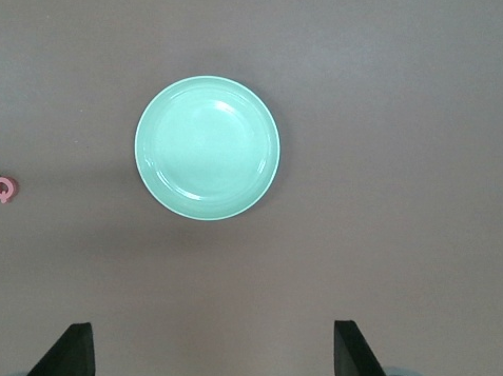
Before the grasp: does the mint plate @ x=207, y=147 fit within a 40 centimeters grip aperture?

Yep

